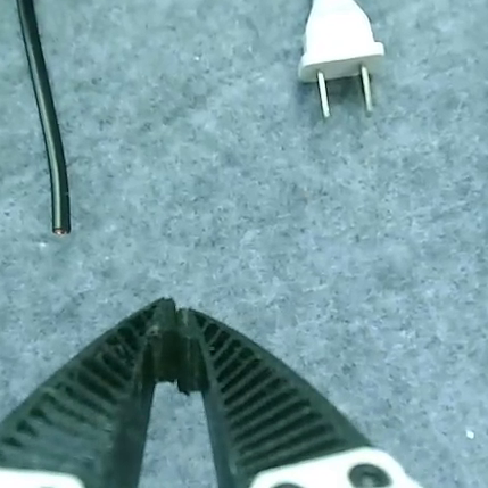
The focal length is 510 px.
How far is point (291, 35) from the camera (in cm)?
16.4
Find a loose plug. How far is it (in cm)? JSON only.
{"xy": [340, 35], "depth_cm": 15.0}
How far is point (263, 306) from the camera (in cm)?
15.8
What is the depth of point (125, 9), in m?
0.170
